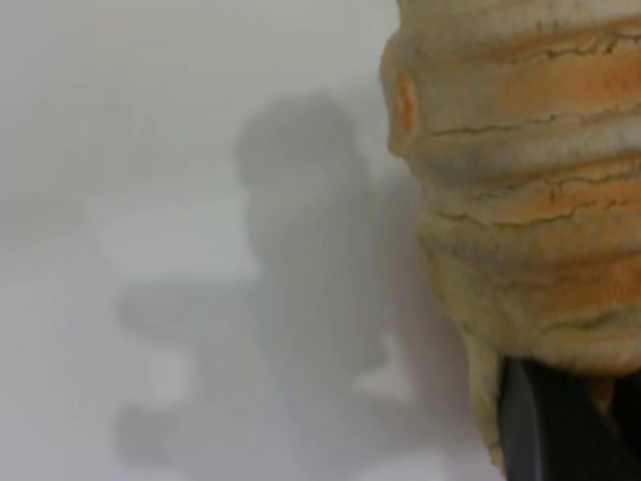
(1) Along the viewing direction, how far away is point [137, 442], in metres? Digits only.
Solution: 0.297
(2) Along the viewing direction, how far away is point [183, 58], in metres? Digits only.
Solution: 0.330
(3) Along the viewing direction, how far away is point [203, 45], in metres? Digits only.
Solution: 0.333
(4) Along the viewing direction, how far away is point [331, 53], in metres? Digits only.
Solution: 0.345
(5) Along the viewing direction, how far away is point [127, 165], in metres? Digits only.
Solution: 0.317
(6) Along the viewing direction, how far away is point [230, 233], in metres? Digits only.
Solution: 0.320
